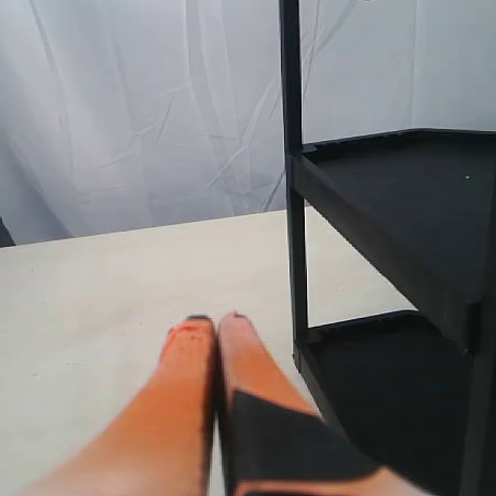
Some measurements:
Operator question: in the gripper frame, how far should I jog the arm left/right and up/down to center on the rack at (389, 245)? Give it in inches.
Go 3.0 inches right and 1.0 inches down.
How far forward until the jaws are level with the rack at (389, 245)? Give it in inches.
The rack at (389, 245) is 4.4 inches ahead.
